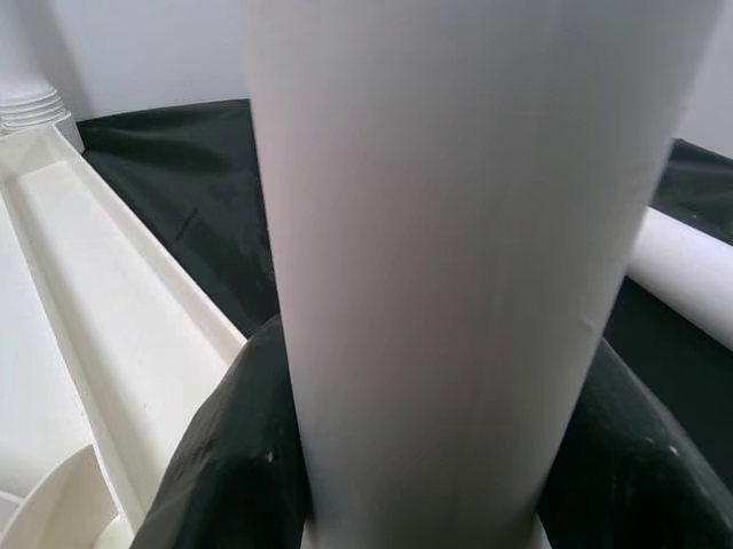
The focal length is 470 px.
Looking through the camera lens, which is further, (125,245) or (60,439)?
(125,245)

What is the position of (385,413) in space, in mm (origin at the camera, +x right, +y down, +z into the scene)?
(2, 17, 53)

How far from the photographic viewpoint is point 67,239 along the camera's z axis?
1.051ft

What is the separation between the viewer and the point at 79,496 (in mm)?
154

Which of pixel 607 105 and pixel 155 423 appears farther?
pixel 155 423

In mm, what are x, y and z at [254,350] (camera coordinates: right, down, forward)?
(-16, 12, 68)

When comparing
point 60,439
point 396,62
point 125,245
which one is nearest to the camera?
point 396,62

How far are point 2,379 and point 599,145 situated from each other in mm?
271

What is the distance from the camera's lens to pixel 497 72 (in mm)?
44

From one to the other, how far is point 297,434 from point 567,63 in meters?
0.053

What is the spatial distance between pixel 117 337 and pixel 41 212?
0.194 metres

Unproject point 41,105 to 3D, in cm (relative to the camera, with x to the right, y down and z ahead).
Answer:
(-30.9, -15.4, 44.0)

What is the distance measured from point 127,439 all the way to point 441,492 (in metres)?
0.167

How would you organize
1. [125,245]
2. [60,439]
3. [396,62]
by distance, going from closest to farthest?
1. [396,62]
2. [60,439]
3. [125,245]

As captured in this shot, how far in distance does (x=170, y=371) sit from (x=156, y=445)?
0.043 metres

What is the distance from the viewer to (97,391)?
0.681ft

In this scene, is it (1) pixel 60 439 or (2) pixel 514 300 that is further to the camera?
(1) pixel 60 439

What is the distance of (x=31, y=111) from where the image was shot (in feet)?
1.427

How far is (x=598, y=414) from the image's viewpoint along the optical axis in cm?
5.6

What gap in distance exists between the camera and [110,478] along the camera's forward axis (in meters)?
0.156

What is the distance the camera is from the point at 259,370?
6.4cm

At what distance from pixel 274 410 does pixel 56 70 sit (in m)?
0.544

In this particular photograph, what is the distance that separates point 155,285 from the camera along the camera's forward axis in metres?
0.268
